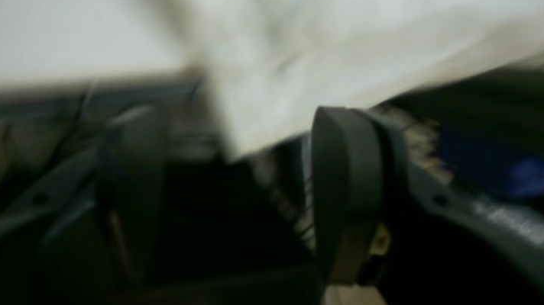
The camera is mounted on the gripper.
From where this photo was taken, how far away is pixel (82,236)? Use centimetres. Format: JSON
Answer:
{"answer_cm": 7.8}
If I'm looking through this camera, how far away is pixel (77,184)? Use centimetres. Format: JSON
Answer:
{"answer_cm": 8.4}
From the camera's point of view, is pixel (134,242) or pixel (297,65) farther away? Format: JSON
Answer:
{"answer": "pixel (297,65)"}
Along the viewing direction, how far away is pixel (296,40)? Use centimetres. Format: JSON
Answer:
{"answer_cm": 18.5}
